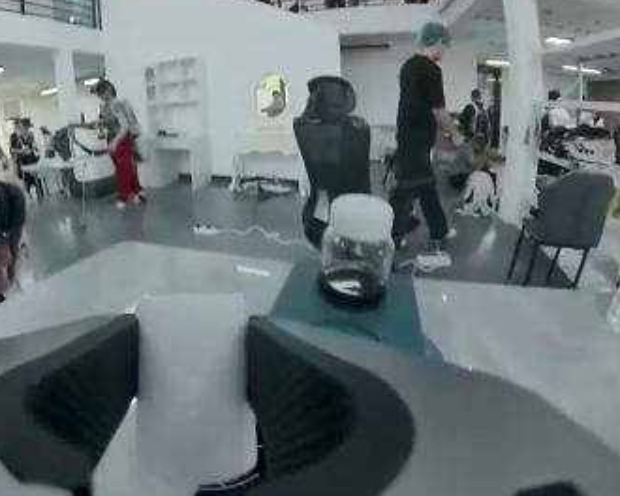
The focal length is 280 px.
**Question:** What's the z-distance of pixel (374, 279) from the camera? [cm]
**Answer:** 31.1 cm.

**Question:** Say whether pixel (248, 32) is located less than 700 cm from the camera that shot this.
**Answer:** Yep.

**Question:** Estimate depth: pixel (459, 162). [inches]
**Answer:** 160.0 in.

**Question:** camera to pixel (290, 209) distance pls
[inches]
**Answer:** 123.0 in.

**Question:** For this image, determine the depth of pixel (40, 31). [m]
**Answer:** 1.932 m.

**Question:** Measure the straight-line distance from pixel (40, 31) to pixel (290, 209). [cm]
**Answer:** 436.6 cm.

